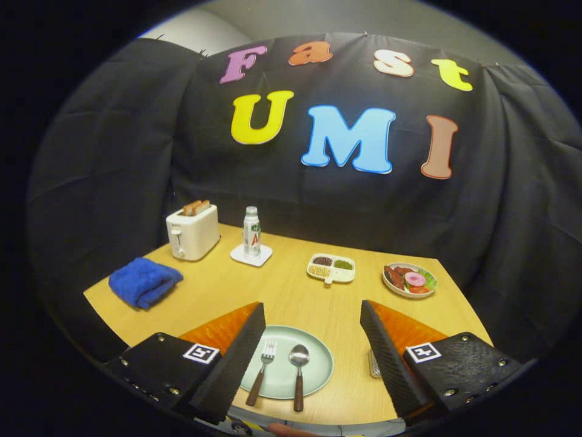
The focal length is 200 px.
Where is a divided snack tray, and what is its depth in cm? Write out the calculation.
Location: (331, 268)
Edges: (307, 266), (354, 273)
Size in the image = √((354 - 307)² + (273 - 266)²) = 48 px
Physical size ≈ 16.2 cm
Depth = focal length × physical size / size in the image = 200 × 16.2 / 48 = 67.5 cm
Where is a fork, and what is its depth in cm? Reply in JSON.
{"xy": [261, 371], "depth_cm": 26.1}
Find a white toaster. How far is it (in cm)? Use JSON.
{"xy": [193, 230], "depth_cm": 57.5}
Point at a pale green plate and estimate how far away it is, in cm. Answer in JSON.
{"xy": [315, 364], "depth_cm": 29.5}
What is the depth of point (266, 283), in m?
0.566
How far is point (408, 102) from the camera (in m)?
0.621
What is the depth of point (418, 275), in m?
0.615
